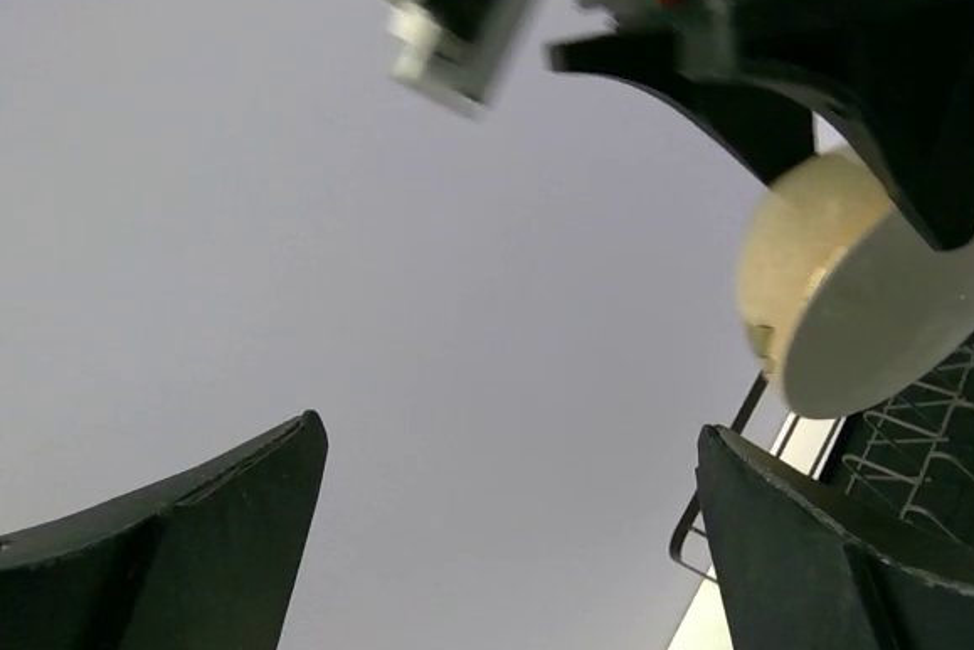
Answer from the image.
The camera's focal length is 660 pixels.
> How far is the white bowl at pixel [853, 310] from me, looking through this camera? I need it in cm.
approx. 22.7 centimetres
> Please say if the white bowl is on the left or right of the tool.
right
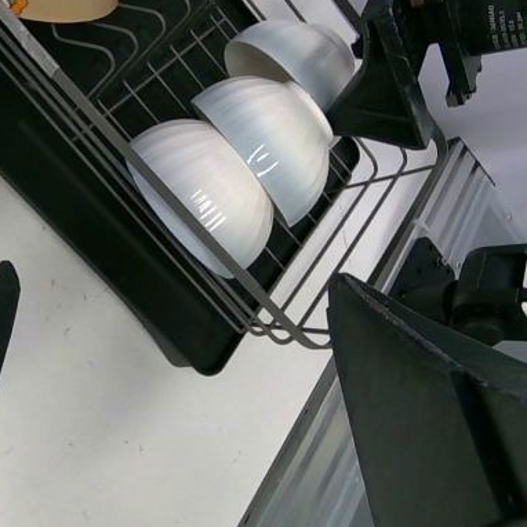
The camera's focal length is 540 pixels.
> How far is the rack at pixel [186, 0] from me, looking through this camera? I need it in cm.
approx. 45.5 centimetres
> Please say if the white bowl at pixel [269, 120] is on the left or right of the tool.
right
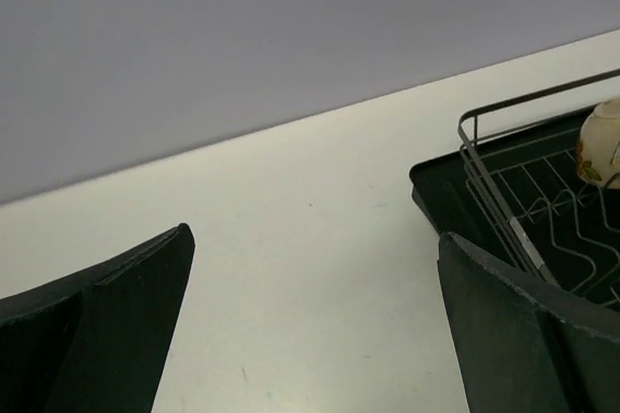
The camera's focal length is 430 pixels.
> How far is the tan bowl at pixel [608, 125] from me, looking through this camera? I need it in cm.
approx. 41.8 centimetres
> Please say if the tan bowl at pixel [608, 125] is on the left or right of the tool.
right
